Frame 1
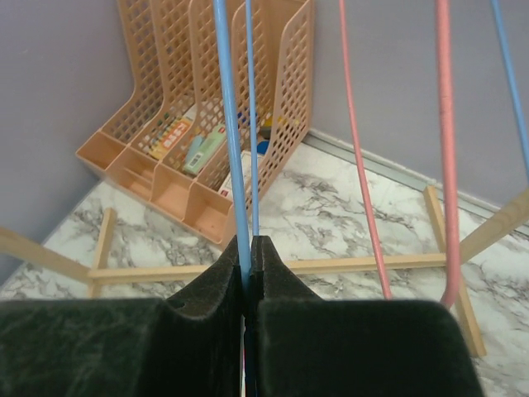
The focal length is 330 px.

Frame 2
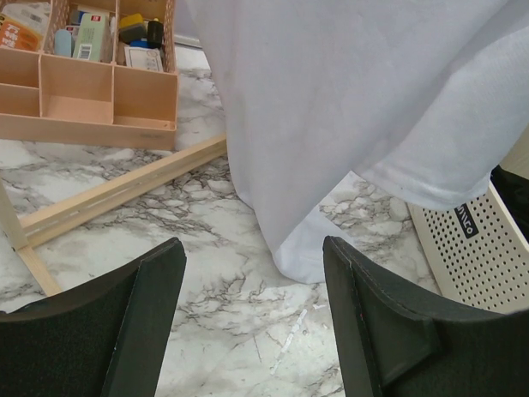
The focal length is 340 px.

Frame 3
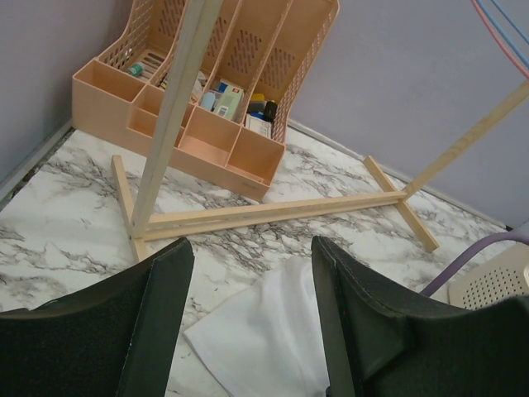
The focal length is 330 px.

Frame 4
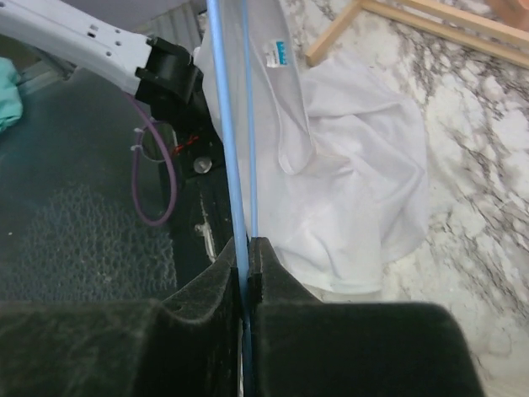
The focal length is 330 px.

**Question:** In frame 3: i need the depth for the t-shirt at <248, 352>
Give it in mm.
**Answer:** 402 mm

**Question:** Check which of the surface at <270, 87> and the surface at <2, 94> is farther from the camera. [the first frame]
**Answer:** the surface at <270, 87>

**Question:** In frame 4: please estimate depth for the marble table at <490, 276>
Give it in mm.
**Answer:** 371 mm

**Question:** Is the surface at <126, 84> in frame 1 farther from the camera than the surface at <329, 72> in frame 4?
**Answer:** yes

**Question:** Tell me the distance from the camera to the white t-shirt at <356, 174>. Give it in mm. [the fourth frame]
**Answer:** 431 mm

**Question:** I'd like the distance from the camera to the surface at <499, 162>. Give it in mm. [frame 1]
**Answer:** 501 mm

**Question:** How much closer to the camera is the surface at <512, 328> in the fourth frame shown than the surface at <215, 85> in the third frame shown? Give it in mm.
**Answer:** 360 mm

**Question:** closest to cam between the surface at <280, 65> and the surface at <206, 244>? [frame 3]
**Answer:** the surface at <206, 244>

